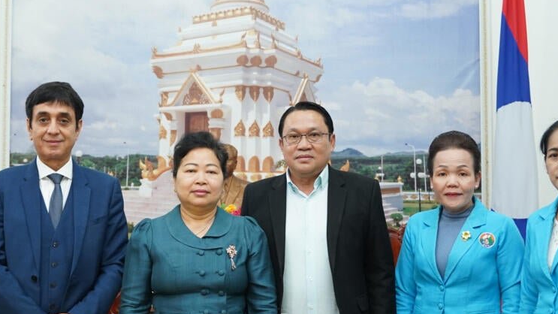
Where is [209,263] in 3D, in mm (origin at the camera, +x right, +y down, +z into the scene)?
(-219, 333, 2062)

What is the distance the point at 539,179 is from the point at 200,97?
2.17 metres

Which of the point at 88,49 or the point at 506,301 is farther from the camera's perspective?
the point at 88,49

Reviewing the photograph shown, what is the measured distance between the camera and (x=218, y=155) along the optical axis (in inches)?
86.3

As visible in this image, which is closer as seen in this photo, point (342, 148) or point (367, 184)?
point (367, 184)

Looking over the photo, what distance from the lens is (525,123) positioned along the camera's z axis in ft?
12.7

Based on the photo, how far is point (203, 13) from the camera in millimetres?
4164

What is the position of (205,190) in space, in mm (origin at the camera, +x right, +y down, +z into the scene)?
(-237, 107, 2120)

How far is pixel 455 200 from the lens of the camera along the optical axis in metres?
2.29

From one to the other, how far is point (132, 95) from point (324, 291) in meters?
2.29

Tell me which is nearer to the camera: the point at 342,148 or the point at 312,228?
the point at 312,228

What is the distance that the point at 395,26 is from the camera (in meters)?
4.22

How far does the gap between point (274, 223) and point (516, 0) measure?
2450 mm

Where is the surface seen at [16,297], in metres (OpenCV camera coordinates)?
(-0.84, 0.45, 2.07)

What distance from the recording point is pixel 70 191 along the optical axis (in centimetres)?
226

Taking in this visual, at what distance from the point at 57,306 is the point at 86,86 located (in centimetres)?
221

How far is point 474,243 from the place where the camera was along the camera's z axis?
2.22 m

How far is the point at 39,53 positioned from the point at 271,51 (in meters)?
1.43

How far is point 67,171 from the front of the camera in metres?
2.29

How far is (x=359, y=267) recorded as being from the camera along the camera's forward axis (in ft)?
7.56

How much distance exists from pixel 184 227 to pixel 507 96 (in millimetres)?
2472
